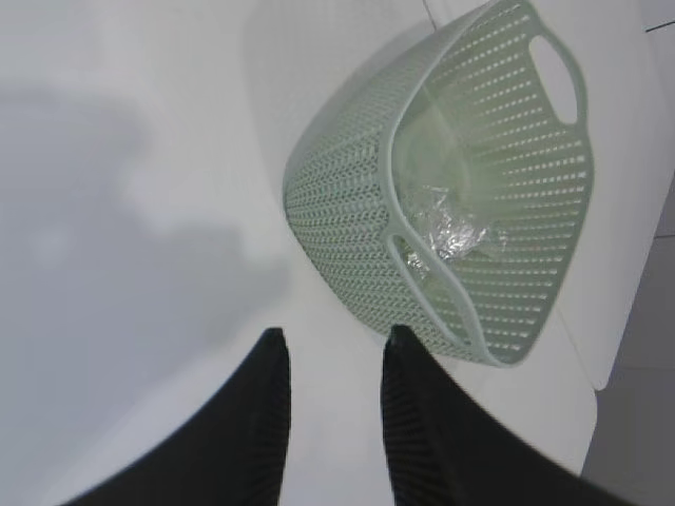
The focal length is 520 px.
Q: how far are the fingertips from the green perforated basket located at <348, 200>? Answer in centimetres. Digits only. 11.6
